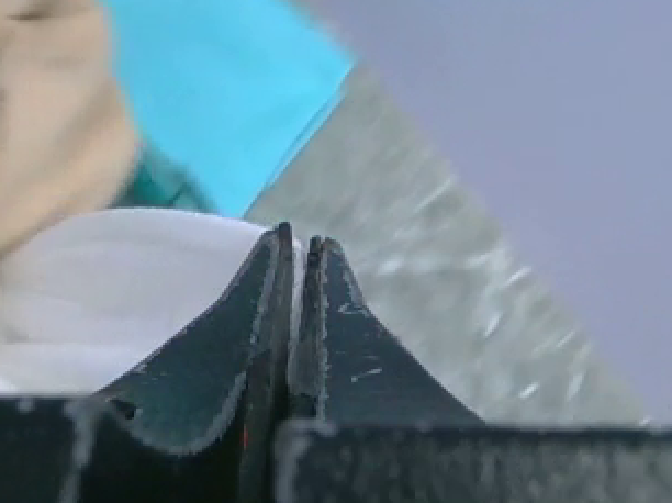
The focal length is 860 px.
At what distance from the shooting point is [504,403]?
2.221 feet

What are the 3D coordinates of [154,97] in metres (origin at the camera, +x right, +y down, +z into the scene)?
(-0.113, -0.096, 0.532)

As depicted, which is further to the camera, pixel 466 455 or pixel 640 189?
pixel 640 189

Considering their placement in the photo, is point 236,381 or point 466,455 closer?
point 466,455

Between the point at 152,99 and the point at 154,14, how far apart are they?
6.3cm

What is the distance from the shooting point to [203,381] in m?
0.09

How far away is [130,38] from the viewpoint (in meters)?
0.53

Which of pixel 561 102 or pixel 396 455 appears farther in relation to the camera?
pixel 561 102

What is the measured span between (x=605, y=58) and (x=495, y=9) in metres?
0.09

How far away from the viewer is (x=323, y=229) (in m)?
0.62

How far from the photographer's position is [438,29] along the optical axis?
64.2cm

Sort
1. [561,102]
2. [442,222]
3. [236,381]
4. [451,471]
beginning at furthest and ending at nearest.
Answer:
[442,222]
[561,102]
[236,381]
[451,471]

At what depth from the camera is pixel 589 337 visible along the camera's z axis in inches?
29.95

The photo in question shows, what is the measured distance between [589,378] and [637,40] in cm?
30.8

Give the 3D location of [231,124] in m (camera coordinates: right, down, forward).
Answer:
(-0.068, -0.084, 0.562)

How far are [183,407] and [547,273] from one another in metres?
0.69

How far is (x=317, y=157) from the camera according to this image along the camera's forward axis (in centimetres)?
63.6

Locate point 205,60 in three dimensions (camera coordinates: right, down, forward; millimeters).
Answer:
(-87, -127, 562)

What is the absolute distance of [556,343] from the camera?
2.407 feet

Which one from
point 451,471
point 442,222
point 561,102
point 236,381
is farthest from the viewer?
point 442,222

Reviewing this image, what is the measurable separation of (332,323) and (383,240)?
1.805 ft

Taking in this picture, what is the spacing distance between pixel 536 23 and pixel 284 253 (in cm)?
51.2

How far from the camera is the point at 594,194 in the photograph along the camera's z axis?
0.66 meters
